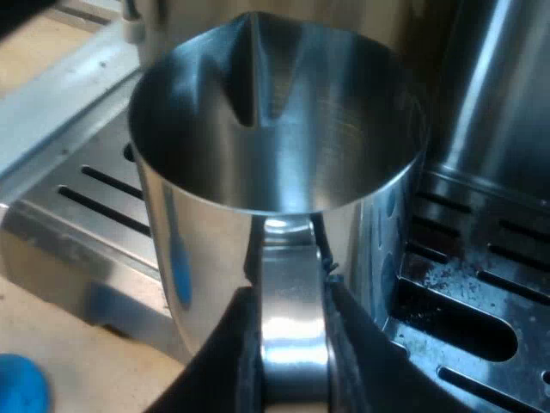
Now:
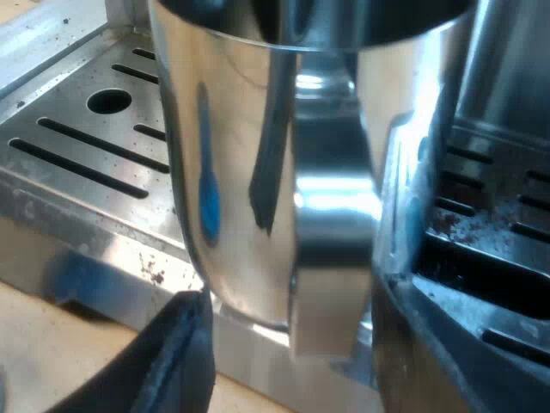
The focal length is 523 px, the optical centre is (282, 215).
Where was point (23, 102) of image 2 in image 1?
[67, 150]
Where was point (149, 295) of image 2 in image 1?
[169, 327]
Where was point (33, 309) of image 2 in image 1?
[76, 325]
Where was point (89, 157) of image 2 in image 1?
[123, 204]
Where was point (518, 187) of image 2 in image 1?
[489, 236]
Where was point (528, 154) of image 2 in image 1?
[502, 204]
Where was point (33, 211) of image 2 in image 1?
[77, 253]
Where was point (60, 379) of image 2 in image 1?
[98, 387]
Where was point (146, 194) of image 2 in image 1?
hidden
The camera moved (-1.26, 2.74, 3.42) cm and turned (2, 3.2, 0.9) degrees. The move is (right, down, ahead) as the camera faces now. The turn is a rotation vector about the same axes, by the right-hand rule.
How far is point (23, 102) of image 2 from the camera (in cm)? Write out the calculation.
In image 1: (67, 150)
Lens distortion: small
With the camera's turn undone = (67, 150) rotated by (-2, -3.2, -0.9) degrees = (32, 171)
Disparity in y = 171 − 102 = 69 px
Pixels from centre = 171 − 215 = -44 px
Depth = (focal length × move down − pixels from centre × move ahead) / disparity = (523 × 2.74 − (-44) × 3.42) / 69 = (1433.02 − (-150.48)) / 69 = 1583.5 / 69 = 22.9 cm
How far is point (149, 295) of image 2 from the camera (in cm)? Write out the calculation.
In image 1: (169, 327)
Lens distortion: small
With the camera's turn undone = (169, 327) rotated by (-2, -3.2, -0.9) degrees = (139, 350)
Disparity in y = 350 − 295 = 55 px
Pixels from centre = 350 − 215 = 135 px
Depth = (focal length × move down − pixels from centre × move ahead) / disparity = (523 × 2.74 − 135 × 3.42) / 55 = (1433.02 − 461.7) / 55 = 971.32 / 55 = 17.7 cm
